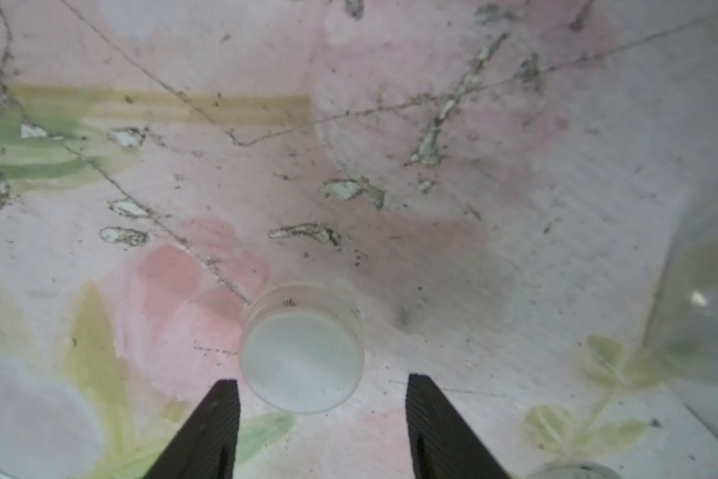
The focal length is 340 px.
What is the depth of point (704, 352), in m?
0.107
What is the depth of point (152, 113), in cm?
9.3
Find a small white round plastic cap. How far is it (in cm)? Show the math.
Location: (300, 350)
Endpoints: (287, 411), (319, 287)
Span in the image = sqrt((319 - 287)**2 + (411 - 287)**2) = 128 px
Real span ~ 3.9 cm
Distance = focal length * real span / span in the image = 340 * 3.9 / 128 = 10.4 cm
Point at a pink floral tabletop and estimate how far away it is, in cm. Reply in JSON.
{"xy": [416, 66], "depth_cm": 8.4}
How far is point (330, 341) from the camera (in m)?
0.100
